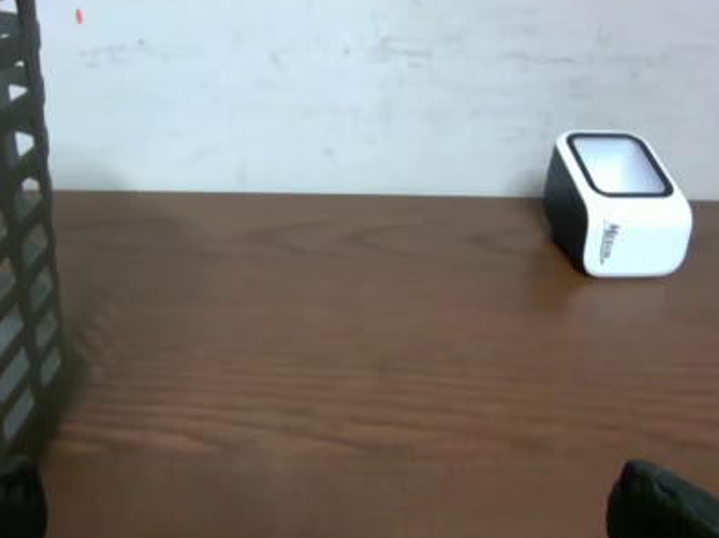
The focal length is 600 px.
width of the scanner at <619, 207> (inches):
4.5
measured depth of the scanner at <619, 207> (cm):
45.3
